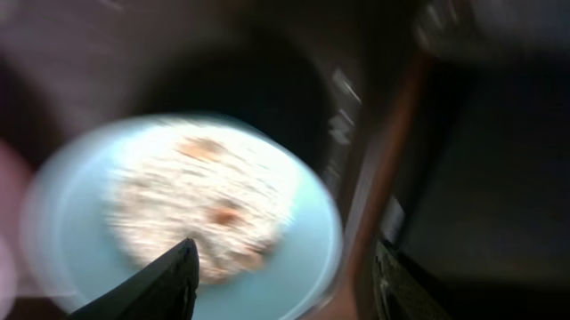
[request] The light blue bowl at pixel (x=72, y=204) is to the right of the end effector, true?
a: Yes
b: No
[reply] b
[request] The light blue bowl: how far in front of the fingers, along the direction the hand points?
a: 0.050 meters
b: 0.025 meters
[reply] a
